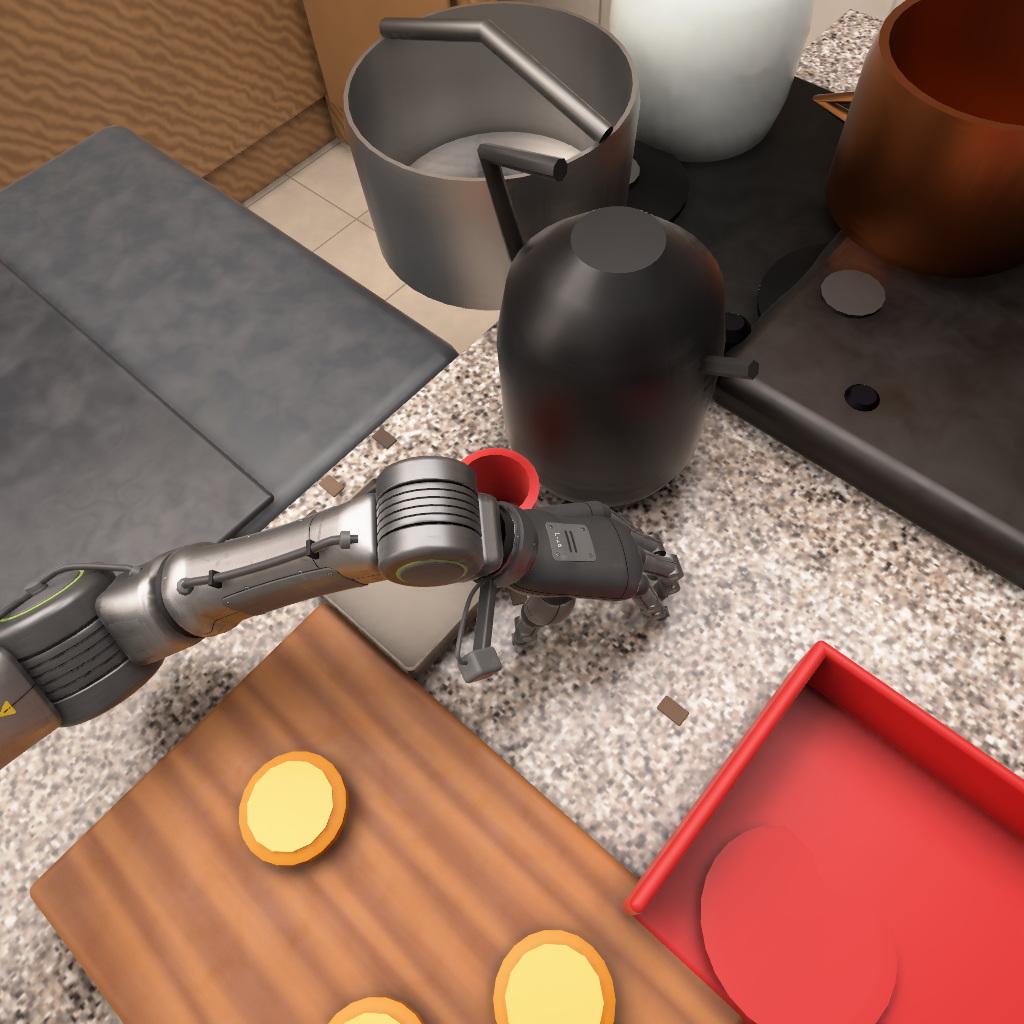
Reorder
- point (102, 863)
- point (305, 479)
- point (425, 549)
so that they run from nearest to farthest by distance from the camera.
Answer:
point (425, 549) < point (102, 863) < point (305, 479)

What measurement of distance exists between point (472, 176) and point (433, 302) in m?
1.17

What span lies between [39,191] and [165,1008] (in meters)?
1.10

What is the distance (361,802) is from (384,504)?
11.48 inches

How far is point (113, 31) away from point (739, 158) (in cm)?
162.1

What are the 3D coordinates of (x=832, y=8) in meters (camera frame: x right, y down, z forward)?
(0.698, -1.097, 1.674)

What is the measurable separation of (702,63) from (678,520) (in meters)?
0.55

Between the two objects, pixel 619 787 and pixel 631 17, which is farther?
pixel 631 17

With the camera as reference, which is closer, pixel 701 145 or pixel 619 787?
pixel 619 787

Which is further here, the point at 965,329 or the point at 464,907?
the point at 965,329

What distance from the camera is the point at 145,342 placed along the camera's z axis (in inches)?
38.62

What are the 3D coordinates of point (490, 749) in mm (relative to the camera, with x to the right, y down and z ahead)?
(-19, 209, 676)

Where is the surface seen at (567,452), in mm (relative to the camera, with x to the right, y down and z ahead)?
(51, -55, 711)

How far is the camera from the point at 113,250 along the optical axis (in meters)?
1.07

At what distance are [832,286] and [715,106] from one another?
278mm

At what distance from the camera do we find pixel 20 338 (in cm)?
97.9

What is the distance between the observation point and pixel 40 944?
24.91 inches

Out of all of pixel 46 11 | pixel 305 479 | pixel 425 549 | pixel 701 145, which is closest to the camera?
pixel 425 549

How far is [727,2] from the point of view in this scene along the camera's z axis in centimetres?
84.5

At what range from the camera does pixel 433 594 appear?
763mm

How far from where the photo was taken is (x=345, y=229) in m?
2.31

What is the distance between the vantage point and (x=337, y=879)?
629 mm

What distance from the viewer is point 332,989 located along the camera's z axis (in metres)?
0.59
